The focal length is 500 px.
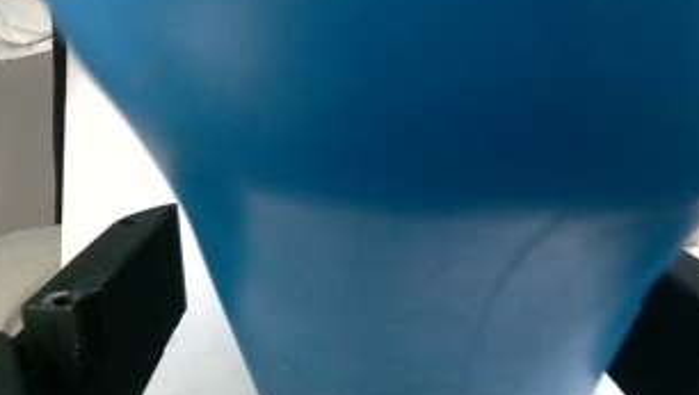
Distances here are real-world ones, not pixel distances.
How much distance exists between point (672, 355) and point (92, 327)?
8.2cm

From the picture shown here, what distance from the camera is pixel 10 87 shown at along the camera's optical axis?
137.3 cm

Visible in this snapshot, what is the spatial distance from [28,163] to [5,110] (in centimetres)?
26.7

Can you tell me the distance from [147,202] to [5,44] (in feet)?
5.541

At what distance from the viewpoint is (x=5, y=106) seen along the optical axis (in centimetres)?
131.9

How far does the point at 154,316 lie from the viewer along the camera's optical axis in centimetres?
8.5

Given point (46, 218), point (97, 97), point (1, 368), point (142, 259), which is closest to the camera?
point (1, 368)

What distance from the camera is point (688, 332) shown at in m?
0.071

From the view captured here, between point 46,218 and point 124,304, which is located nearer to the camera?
point 124,304

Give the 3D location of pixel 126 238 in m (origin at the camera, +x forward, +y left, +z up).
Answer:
(0.082, 0.038, -0.007)

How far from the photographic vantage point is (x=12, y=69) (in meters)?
1.437

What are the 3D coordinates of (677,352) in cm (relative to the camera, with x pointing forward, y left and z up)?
(7.3, -4.7, -2.2)

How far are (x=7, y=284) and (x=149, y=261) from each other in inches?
13.25

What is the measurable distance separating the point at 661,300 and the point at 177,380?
149 millimetres

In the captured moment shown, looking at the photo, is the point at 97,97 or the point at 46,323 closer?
the point at 46,323

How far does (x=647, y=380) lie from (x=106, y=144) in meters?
0.248

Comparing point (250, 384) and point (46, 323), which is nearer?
point (46, 323)

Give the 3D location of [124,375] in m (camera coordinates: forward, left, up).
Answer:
(0.073, 0.034, -0.027)

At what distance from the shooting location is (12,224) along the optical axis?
1.038 metres

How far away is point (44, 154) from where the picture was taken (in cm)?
117.9

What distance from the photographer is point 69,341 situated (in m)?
0.062

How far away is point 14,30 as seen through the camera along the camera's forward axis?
1485mm

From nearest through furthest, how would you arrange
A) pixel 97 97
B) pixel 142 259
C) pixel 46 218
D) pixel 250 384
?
pixel 142 259
pixel 250 384
pixel 97 97
pixel 46 218
